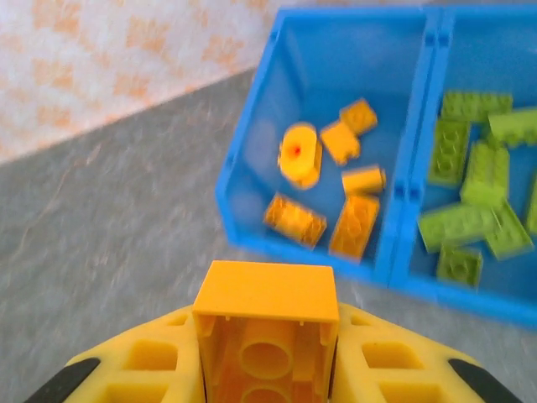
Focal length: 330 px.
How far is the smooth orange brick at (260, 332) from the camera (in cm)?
7.1
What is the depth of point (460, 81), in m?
0.332
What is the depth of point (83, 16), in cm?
36.7
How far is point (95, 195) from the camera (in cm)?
47.3
